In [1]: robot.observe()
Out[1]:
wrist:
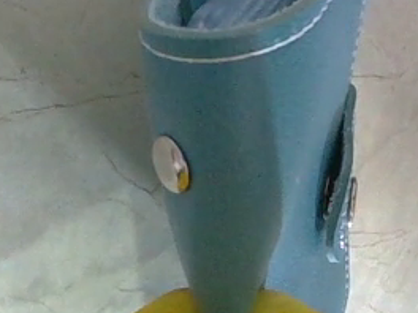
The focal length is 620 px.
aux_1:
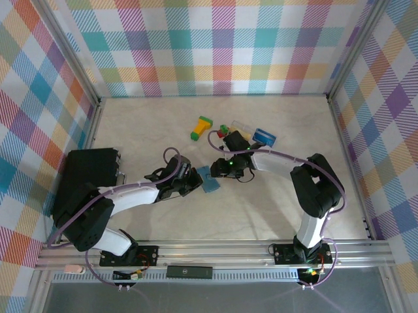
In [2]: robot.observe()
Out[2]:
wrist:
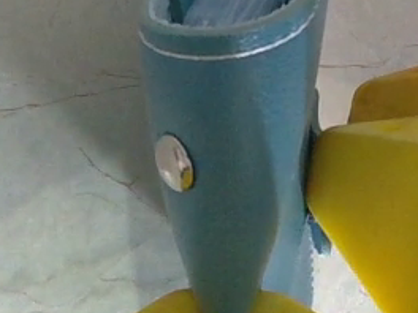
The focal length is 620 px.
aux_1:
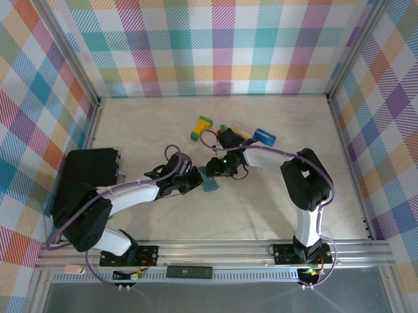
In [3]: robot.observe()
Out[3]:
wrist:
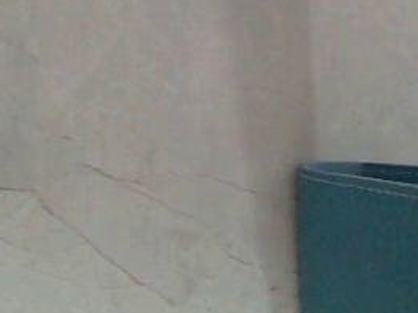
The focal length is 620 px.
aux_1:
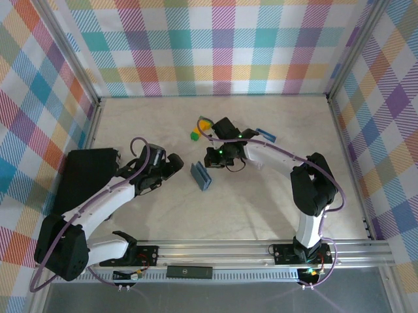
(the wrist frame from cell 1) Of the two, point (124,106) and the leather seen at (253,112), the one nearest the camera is the leather seen at (253,112).
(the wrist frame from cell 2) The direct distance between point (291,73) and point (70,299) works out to 0.093m.
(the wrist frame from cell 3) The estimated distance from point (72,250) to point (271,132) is 0.076m.
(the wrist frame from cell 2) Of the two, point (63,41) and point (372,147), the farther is point (63,41).
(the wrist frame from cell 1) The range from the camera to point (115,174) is 0.132m.
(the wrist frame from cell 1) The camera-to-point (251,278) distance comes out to 0.082m.
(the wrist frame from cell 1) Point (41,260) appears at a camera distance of 0.125m.
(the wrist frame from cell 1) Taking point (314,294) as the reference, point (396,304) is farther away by 0.090m.
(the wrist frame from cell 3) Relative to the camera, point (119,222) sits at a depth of 0.191m.
